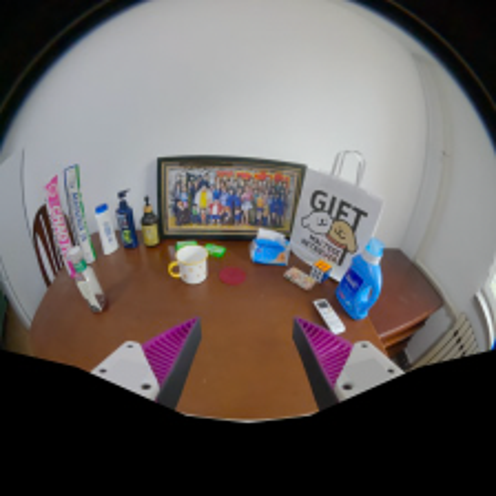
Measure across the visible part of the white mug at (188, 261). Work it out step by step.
Physical size: about 11.3 cm
Edges: (188, 246), (188, 282)
Size in pixels = 282 - 246 = 36 px
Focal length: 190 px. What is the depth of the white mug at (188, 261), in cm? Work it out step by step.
Depth = focal length * physical size / size in pixels = 190 * 11.3 / 36 = 59.6 cm
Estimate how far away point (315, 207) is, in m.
0.640
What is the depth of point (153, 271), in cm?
60.2
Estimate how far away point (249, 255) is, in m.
0.742
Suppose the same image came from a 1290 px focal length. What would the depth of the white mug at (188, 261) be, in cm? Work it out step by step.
Depth = focal length * physical size / size in pixels = 1290 * 11.3 / 36 = 404.9 cm
